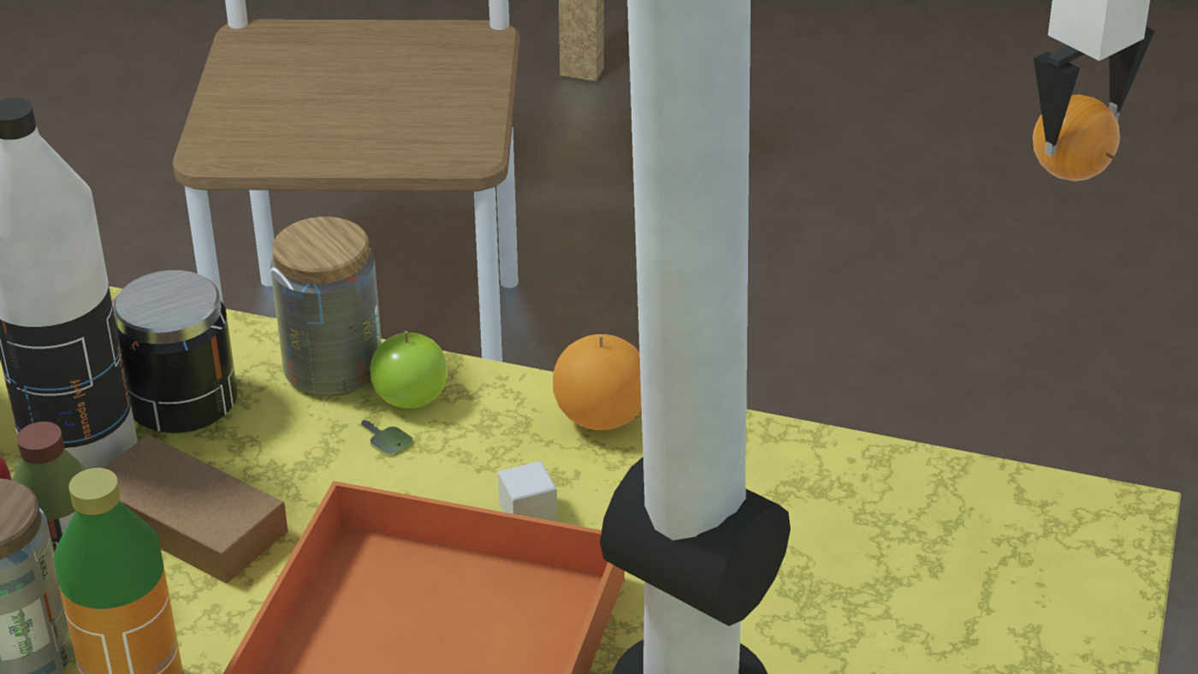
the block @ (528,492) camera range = 151 centimeters
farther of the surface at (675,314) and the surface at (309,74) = the surface at (309,74)
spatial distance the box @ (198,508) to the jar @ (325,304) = 19 centimeters
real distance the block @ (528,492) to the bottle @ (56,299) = 37 centimeters
